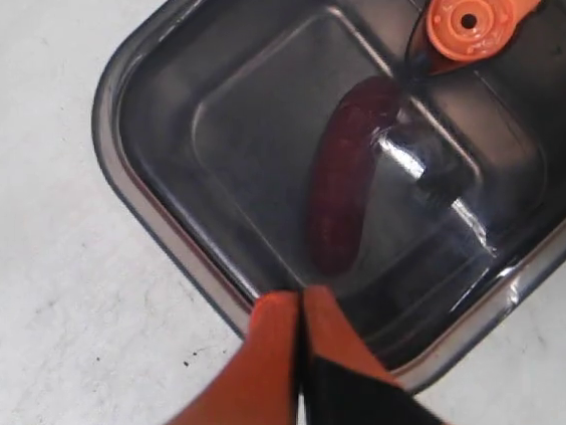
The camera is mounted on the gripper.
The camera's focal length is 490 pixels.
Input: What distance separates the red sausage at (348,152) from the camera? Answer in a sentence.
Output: From the viewpoint of this photo, the red sausage at (348,152) is 21.6 cm away.
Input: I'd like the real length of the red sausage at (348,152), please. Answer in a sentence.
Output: Based on the photo, the length of the red sausage at (348,152) is estimated at 9.1 cm.
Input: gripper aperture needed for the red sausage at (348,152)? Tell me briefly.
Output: The red sausage at (348,152) measures 2.7 cm across.
